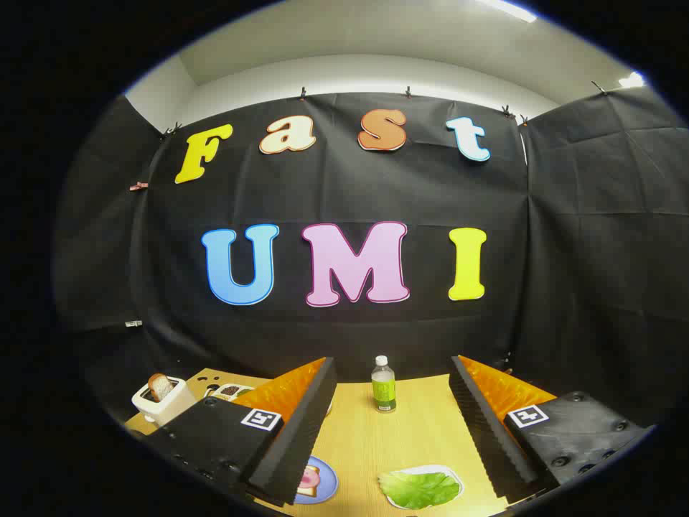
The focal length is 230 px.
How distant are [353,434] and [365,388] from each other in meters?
0.25

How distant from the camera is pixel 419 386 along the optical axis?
643 millimetres

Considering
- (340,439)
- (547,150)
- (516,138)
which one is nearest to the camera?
(340,439)

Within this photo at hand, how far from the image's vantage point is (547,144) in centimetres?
60.8

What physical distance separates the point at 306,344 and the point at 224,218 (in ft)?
2.06

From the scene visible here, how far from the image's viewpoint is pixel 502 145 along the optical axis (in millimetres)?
786

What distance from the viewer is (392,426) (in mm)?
449

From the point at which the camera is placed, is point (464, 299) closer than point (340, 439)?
No

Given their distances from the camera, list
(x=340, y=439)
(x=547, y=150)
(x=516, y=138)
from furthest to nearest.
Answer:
(x=516, y=138)
(x=547, y=150)
(x=340, y=439)

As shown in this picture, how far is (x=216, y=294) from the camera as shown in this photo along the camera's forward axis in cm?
82.4

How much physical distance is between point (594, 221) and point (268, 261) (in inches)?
45.48

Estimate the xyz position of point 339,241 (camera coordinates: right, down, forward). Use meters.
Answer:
(-0.020, -0.066, 0.800)

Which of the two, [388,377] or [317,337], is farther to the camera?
[317,337]

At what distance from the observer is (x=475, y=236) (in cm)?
77.4

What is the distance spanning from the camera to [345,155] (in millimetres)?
822

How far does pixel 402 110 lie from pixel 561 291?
42.43 inches

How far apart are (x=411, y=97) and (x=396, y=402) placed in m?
1.40

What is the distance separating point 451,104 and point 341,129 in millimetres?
559

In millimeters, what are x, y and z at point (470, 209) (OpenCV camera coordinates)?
(467, -222, 782)

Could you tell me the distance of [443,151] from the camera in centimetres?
80.3

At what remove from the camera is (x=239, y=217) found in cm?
83.2

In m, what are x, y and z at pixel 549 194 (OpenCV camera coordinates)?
(0.785, -0.312, 0.636)

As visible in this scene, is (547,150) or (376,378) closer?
(376,378)
